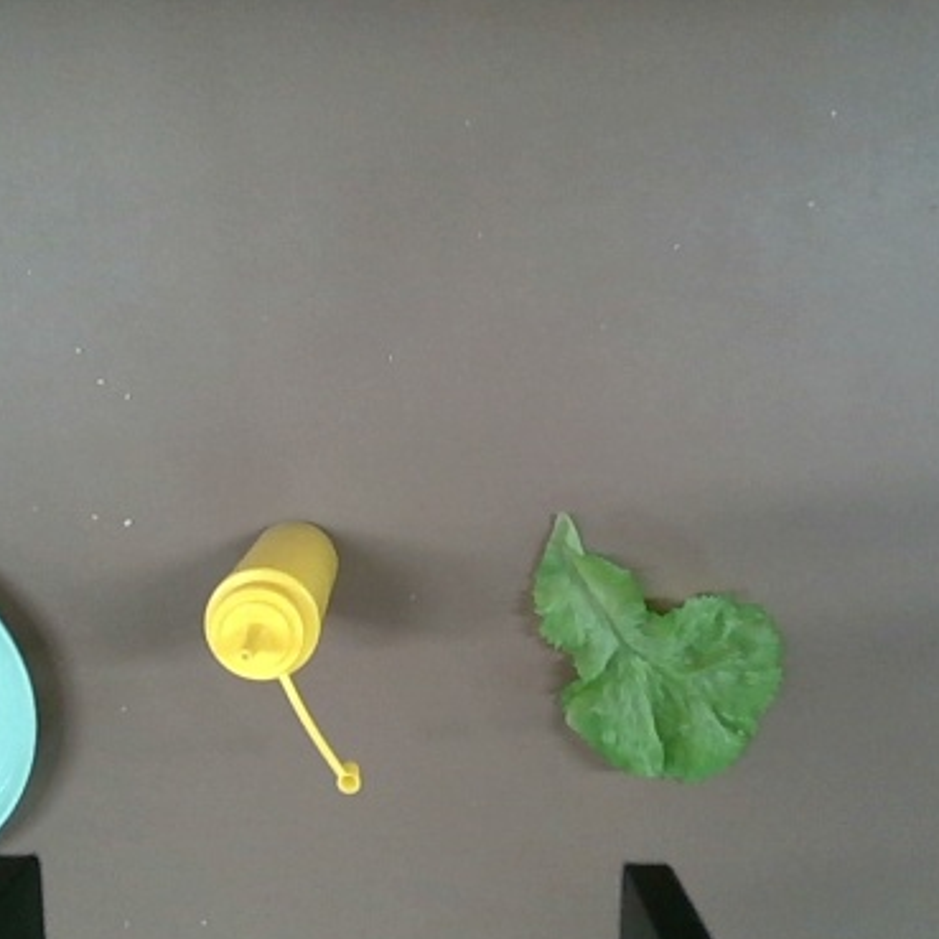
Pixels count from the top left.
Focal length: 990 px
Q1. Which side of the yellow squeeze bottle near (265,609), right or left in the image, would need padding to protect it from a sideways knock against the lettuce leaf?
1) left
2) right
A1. 2)

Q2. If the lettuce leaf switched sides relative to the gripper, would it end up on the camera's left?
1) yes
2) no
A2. 1)

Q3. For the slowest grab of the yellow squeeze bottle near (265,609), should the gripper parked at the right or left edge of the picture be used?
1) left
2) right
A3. 2)

